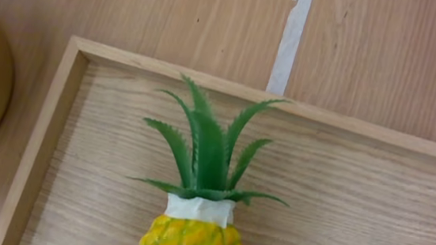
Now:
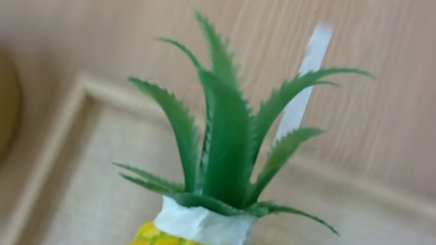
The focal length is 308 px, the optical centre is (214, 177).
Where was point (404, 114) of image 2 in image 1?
[389, 57]
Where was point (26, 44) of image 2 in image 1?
[13, 10]
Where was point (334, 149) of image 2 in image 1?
[323, 95]
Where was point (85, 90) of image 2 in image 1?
[79, 49]
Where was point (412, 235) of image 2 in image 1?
[400, 169]
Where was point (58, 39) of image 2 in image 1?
[45, 3]
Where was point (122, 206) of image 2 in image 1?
[121, 161]
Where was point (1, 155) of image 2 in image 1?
out of view
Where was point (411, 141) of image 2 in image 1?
[396, 83]
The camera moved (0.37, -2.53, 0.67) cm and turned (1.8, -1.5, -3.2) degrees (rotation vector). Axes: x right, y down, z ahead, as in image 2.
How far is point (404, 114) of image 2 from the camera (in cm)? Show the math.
Same point in image 1: (389, 57)
Lens distortion: small
Without the rotation = (389, 57) rotated by (-1.8, 1.5, 3.2) degrees = (404, 76)
Parallax in y = 76 - 114 = -38 px
Pixels from centre = 76 - 177 = -101 px
Depth = (focal length * move down - pixels from centre * move ahead) / parallax = (308 * (-2.53) - (-101) * 0.67) / (-38) = (-779.24 - (-67.67)) / (-38) = -711.57 / (-38) = 18.7 cm
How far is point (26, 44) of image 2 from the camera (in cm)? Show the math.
Same point in image 1: (13, 10)
Lens distortion: small
Without the rotation = (13, 10) rotated by (-1.8, 1.5, 3.2) degrees = (36, 15)
Parallax in y = 15 - 44 = -29 px
Pixels from centre = 15 - 177 = -162 px
Depth = (focal length * move down - pixels from centre * move ahead) / parallax = (308 * (-2.53) - (-162) * 0.67) / (-29) = (-779.24 - (-108.54)) / (-29) = -670.7 / (-29) = 23.1 cm
